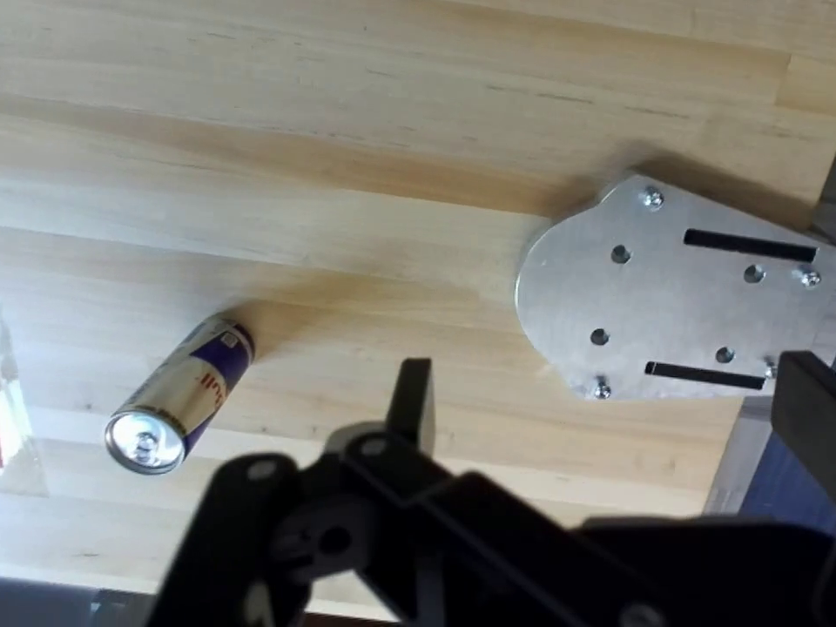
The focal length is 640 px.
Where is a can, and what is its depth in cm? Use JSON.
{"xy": [158, 423], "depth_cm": 40.2}
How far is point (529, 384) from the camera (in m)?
0.54
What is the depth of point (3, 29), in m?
0.43
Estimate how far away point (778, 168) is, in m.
0.46
